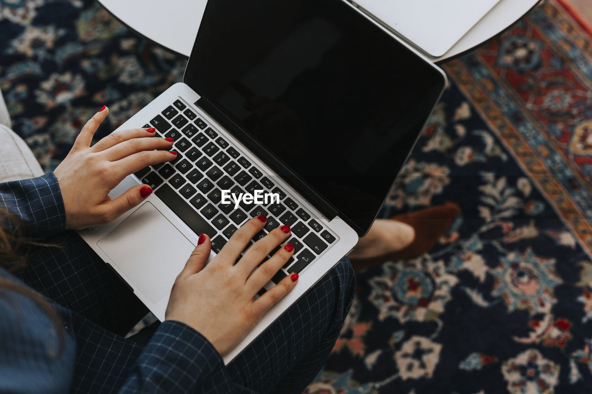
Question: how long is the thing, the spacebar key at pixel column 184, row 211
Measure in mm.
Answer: 88 millimeters

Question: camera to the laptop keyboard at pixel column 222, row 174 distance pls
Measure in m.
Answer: 0.784 meters

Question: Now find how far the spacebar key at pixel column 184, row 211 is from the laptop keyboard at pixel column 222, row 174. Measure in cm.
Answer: 6.6 centimeters

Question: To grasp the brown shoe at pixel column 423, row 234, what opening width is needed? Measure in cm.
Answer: 8.1 centimeters

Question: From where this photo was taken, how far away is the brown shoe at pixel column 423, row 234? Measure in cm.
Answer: 114.4 centimeters

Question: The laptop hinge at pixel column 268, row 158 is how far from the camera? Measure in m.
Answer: 0.784 meters

